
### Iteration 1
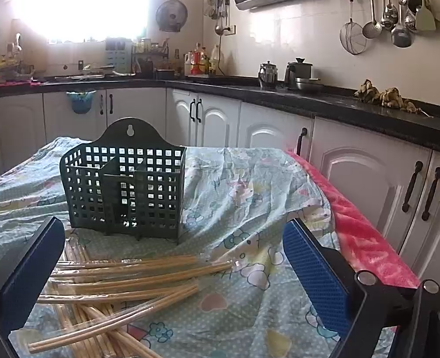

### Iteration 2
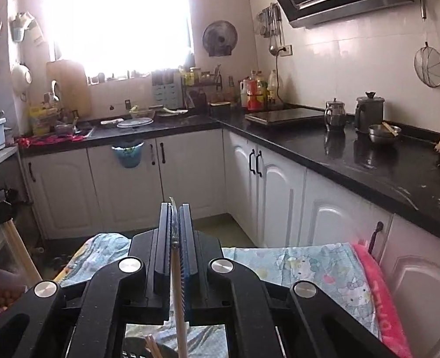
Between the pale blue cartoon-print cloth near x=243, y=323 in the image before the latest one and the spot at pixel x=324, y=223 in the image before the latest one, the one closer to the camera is the pale blue cartoon-print cloth near x=243, y=323 in the image before the latest one.
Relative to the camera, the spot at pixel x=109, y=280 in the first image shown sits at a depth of 11 inches.
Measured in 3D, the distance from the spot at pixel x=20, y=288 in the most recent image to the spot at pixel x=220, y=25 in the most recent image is 87 inches.
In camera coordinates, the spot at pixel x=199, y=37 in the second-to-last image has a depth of 85 inches.
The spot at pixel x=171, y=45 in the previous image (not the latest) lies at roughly 82 inches from the camera.
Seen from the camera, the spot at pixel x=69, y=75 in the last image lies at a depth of 65 inches.
